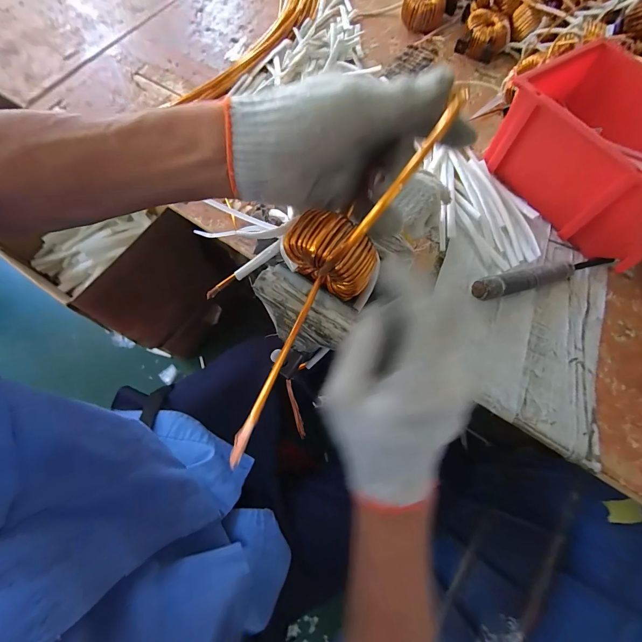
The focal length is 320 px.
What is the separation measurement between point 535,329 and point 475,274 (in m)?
0.098

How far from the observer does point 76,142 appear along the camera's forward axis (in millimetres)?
212

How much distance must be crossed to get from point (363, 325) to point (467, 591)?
0.885m

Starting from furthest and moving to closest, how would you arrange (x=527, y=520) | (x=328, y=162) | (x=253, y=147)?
(x=527, y=520)
(x=328, y=162)
(x=253, y=147)

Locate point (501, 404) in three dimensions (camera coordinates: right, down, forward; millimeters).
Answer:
(203, 94, 359)

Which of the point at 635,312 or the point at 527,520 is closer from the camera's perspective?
the point at 635,312

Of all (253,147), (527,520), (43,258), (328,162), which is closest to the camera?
(253,147)

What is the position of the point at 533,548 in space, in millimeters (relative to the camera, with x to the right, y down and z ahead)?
(435, 465, 653)

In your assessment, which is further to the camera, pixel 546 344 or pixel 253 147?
pixel 546 344

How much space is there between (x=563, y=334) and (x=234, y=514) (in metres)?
0.462

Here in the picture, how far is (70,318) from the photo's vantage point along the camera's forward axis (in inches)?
48.27

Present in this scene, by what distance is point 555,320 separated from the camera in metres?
0.393

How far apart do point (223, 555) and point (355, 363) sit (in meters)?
0.277

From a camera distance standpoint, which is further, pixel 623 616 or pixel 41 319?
pixel 41 319

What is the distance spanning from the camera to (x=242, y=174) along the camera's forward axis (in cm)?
21.7

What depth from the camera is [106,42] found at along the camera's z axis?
598 mm

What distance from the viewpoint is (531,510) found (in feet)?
2.259

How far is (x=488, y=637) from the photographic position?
0.537 metres

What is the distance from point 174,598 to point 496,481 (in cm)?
85.7

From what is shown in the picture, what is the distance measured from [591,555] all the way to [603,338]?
14.50 inches

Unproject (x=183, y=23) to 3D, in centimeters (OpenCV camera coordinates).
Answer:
(-26.6, -57.6, 61.8)

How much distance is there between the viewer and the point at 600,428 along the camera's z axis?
0.351 m

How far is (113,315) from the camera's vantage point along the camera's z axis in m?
0.799
